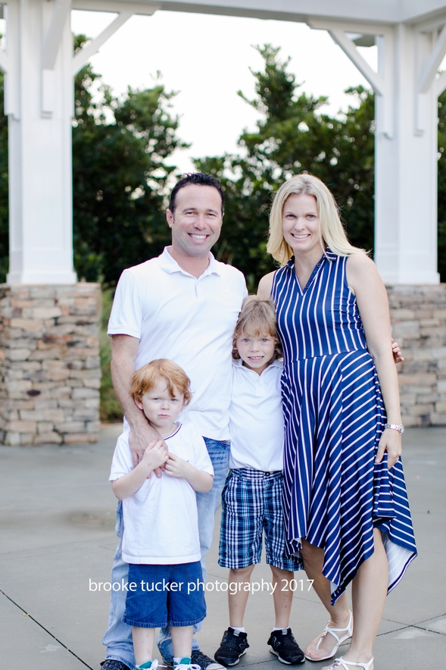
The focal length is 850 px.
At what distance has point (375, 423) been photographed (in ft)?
9.19

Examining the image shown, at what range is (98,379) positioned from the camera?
7576 millimetres

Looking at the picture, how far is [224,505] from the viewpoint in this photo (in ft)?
9.79

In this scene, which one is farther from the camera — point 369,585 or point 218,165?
point 218,165

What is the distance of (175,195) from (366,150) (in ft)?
29.5

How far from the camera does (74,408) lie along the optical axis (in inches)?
295

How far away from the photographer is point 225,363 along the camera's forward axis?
287 centimetres

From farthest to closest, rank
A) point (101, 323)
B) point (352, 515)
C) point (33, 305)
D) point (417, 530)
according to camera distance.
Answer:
point (101, 323)
point (33, 305)
point (417, 530)
point (352, 515)

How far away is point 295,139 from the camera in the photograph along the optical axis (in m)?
11.6

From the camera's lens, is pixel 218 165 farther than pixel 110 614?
Yes

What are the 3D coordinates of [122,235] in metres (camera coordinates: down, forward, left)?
(-1.42, 12.20, 1.44)

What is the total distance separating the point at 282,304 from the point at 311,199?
14.7 inches

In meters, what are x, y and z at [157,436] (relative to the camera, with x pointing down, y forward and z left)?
(0.32, 2.67, 0.20)

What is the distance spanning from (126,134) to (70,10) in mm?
4830

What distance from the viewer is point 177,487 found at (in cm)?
266

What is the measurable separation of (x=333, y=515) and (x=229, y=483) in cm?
39

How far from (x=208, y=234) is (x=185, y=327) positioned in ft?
1.02

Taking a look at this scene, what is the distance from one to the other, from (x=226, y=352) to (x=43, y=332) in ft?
15.4

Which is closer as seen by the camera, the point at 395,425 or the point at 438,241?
the point at 395,425

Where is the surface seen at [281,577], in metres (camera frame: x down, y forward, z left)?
(0.85, 2.97, -0.20)

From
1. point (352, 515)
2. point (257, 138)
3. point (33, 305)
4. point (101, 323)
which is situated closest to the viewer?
point (352, 515)

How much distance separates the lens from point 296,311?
2.92m

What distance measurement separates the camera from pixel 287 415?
2929mm
